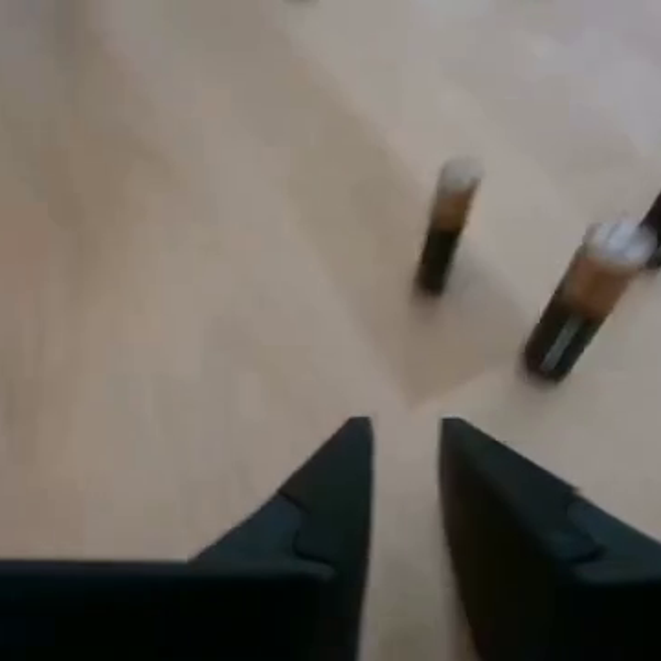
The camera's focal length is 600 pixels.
[INFO] distance from camera to the small battery @ (616, 250): 123 mm
[INFO] real distance the small battery @ (616, 250) to the copper-coloured battery @ (461, 175): 40 mm
[INFO] width (the small battery @ (616, 250)): 13 mm
